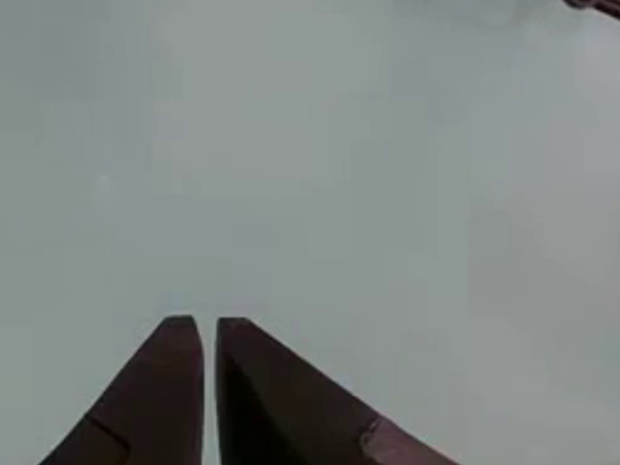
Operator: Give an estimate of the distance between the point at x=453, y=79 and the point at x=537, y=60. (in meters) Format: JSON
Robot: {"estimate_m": 0.081}
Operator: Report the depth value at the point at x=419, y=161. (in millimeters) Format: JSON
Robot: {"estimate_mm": 445}
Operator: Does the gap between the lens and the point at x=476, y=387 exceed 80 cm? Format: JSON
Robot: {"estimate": false}
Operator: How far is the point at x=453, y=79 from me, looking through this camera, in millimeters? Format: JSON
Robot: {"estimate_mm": 504}
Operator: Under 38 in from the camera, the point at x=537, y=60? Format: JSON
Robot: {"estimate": true}
